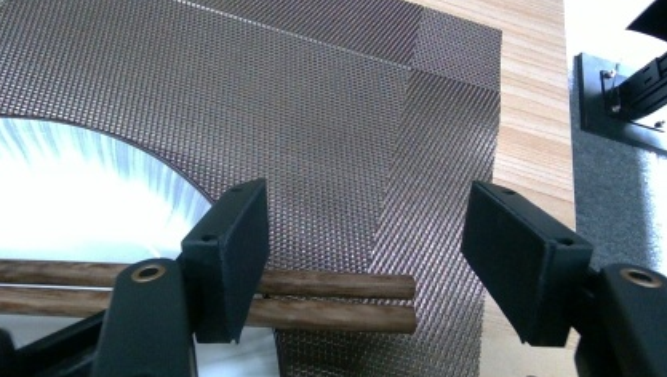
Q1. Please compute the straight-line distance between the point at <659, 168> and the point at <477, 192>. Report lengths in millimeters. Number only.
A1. 1253

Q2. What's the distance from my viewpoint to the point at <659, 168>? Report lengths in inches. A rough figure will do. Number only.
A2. 39

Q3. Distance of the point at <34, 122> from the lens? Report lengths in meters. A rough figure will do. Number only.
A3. 0.11

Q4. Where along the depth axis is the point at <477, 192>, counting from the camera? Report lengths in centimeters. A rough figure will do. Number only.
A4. 9

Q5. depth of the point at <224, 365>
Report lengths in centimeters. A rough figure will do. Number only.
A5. 11

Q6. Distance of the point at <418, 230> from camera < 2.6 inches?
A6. No

